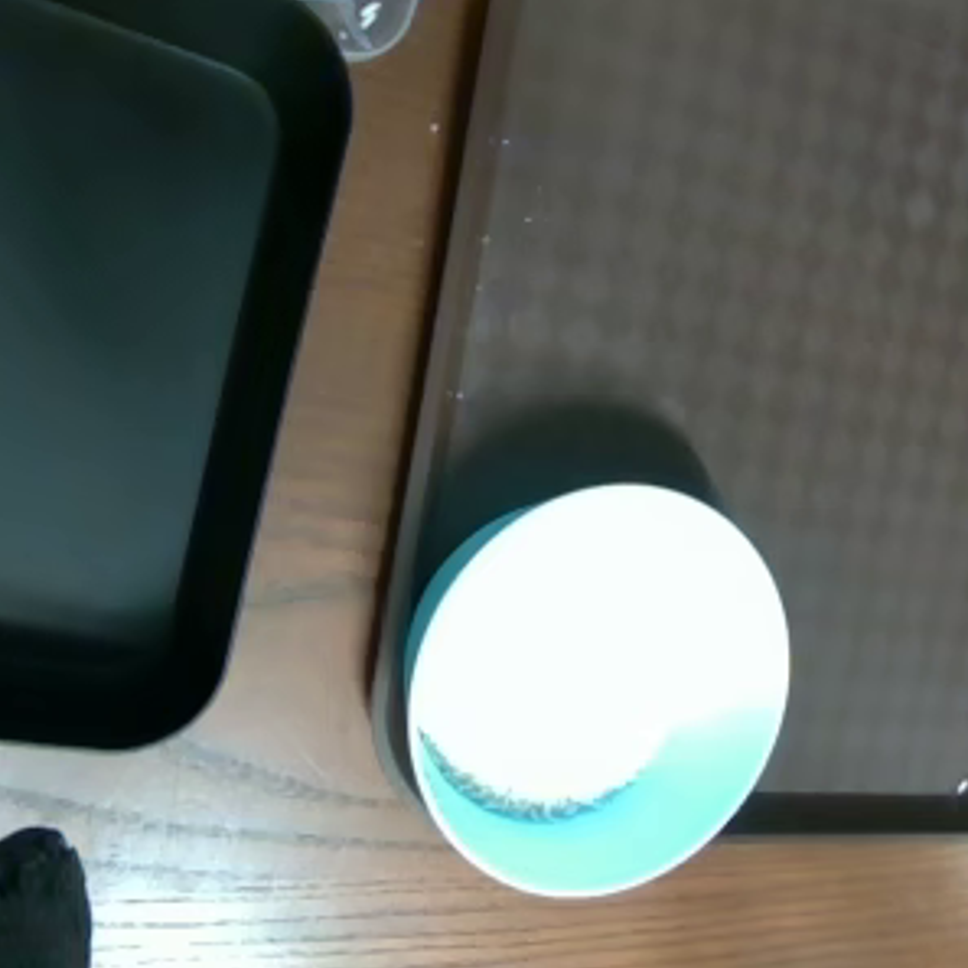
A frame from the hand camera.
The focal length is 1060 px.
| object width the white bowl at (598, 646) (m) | 0.115 |
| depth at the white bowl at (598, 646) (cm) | 33.4 |
